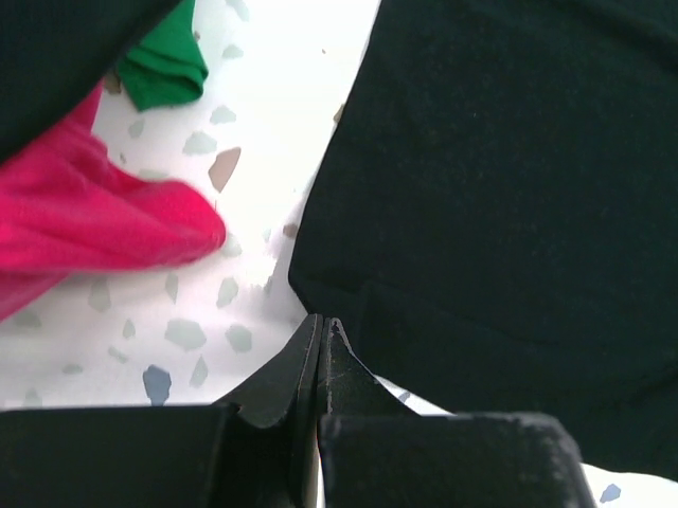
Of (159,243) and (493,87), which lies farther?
(493,87)

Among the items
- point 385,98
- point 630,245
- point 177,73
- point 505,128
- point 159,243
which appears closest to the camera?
point 159,243

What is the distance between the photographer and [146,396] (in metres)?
0.199

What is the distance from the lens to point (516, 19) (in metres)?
0.295

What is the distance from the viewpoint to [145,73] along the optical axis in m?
0.203

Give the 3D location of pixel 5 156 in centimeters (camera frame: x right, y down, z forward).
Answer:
(-9.2, -2.8, 11.1)

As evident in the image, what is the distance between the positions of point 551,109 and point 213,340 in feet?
0.906

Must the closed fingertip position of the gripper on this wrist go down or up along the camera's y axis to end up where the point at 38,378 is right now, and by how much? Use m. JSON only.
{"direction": "down", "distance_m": 0.031}

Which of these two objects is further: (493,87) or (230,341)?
(493,87)

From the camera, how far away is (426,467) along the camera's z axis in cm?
3.1

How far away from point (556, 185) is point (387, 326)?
0.164 meters

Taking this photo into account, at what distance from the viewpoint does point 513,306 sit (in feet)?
0.874

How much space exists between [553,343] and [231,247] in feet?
0.698

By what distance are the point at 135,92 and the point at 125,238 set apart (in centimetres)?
10.3

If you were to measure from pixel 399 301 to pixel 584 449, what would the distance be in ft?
0.532

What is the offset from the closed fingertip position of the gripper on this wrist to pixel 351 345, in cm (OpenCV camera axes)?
(1.1, 2.4, 7.9)

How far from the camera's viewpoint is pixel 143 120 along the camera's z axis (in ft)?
0.697

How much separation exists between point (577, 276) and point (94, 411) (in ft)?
1.015

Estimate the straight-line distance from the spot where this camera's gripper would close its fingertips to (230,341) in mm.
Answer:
85

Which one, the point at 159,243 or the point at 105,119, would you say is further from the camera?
the point at 105,119

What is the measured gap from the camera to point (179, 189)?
0.199 m

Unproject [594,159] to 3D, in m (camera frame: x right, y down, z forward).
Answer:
(0.184, -0.073, 0.302)

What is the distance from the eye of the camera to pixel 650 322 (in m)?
0.298

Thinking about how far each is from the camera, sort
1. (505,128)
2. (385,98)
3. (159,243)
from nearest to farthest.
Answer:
1. (159,243)
2. (385,98)
3. (505,128)

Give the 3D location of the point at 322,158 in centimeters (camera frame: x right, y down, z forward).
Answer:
(-1.4, -5.8, 24.0)

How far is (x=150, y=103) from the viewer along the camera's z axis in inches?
8.23

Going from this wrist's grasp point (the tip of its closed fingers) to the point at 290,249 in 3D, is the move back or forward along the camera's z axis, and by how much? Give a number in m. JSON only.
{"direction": "forward", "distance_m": 0.080}
